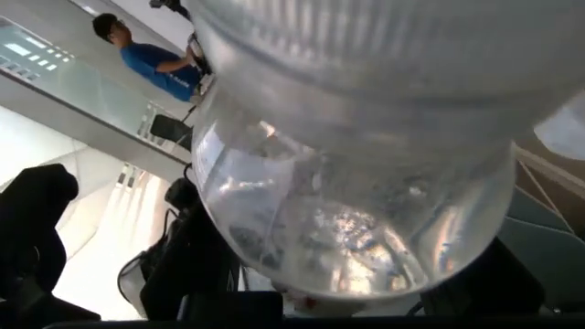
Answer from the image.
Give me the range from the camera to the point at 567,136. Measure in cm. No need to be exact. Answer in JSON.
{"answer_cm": 32}
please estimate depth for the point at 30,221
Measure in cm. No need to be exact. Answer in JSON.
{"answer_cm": 20}
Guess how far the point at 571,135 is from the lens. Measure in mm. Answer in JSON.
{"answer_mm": 316}
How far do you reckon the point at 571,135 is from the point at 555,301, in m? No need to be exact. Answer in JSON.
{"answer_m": 0.93}
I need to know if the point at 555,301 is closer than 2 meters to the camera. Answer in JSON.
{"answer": true}
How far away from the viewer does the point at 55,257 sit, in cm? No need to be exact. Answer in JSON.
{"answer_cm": 20}
